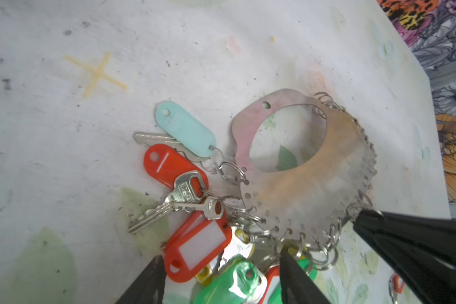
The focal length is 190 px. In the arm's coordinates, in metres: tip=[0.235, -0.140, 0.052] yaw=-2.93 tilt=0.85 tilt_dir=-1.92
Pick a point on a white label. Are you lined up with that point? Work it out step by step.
White label: at (205, 241)
Going straight down, the gripper lands at: (198, 255)
Error right in the picture ≈ 0.006 m
Error up in the picture ≈ 0.007 m
Picture right, in the arm's axes = (cos(yaw), sin(yaw)) = (cos(-2.93), sin(-2.93)) = (-0.978, -0.210)
Picture up, in the arm's axes = (-sin(yaw), cos(yaw)) = (0.210, -0.978)
Move = error right * picture right + error up * picture up = 0.006 * (-0.978, -0.210) + 0.007 * (0.210, -0.978) = (-0.004, -0.008) m
New position = tip + move = (0.235, -0.140) + (-0.004, -0.008) = (0.231, -0.148) m
Distance to move = sqrt((-0.004)^2 + (-0.008)^2) = 0.009 m
Lined up (within 0.02 m)? 0.009 < 0.02, so yes
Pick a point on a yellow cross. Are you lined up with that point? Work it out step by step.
Yellow cross: at (98, 74)
Going straight down, the gripper lands at: (198, 255)
Error right in the picture ≈ -0.064 m
Error up in the picture ≈ 0.102 m
Picture right, in the arm's axes = (cos(yaw), sin(yaw)) = (cos(-2.93), sin(-2.93)) = (-0.978, -0.210)
Picture up, in the arm's axes = (-sin(yaw), cos(yaw)) = (0.210, -0.978)
Move = error right * picture right + error up * picture up = -0.064 * (-0.978, -0.210) + 0.102 * (0.210, -0.978) = (0.084, -0.086) m
New position = tip + move = (0.235, -0.140) + (0.084, -0.086) = (0.319, -0.226) m
Distance to move = sqrt(0.084^2 + (-0.086)^2) = 0.120 m
Lined up (within 0.02 m)? 0.120 >= 0.02, so no
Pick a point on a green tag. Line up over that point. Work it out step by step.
Green tag: at (234, 284)
Going straight down, the gripper lands at: (198, 255)
Error right in the picture ≈ 0.025 m
Error up in the picture ≈ -0.019 m
Picture right, in the arm's axes = (cos(yaw), sin(yaw)) = (cos(-2.93), sin(-2.93)) = (-0.978, -0.210)
Picture up, in the arm's axes = (-sin(yaw), cos(yaw)) = (0.210, -0.978)
Move = error right * picture right + error up * picture up = 0.025 * (-0.978, -0.210) + (-0.019) * (0.210, -0.978) = (-0.028, 0.013) m
New position = tip + move = (0.235, -0.140) + (-0.028, 0.013) = (0.207, -0.127) m
Distance to move = sqrt((-0.028)^2 + 0.013^2) = 0.031 m
Already lined up (within 0.02 m)? 0.031 >= 0.02, so no
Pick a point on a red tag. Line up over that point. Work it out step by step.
Red tag: at (166, 164)
Going straight down, the gripper lands at: (198, 255)
Error right in the picture ≈ -0.021 m
Error up in the picture ≈ 0.054 m
Picture right, in the arm's axes = (cos(yaw), sin(yaw)) = (cos(-2.93), sin(-2.93)) = (-0.978, -0.210)
Picture up, in the arm's axes = (-sin(yaw), cos(yaw)) = (0.210, -0.978)
Move = error right * picture right + error up * picture up = -0.021 * (-0.978, -0.210) + 0.054 * (0.210, -0.978) = (0.032, -0.048) m
New position = tip + move = (0.235, -0.140) + (0.032, -0.048) = (0.267, -0.188) m
Distance to move = sqrt(0.032^2 + (-0.048)^2) = 0.058 m
Already lined up (within 0.02 m)? 0.058 >= 0.02, so no
